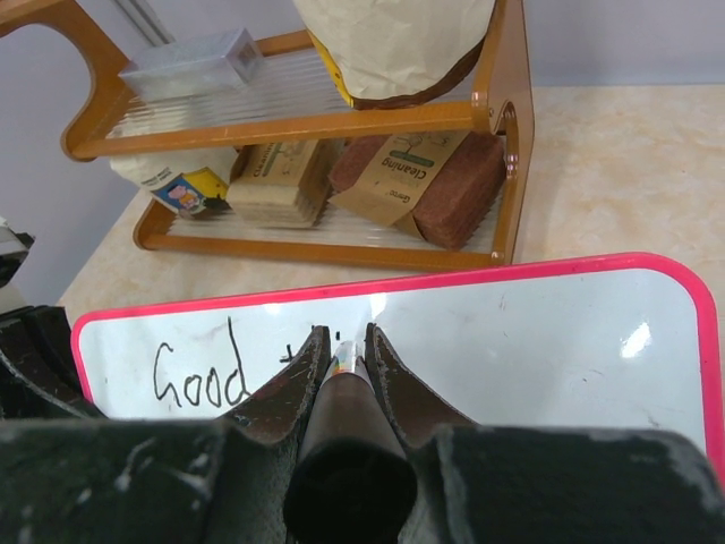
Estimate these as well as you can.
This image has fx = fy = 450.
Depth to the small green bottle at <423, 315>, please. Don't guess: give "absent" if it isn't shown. absent
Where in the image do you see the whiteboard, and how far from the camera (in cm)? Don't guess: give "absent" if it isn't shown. <532, 340>, 18.6 cm
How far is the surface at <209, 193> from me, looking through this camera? approx. 55.5 cm
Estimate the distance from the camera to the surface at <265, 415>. approx. 8.1 cm
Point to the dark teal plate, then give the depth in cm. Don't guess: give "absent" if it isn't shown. absent
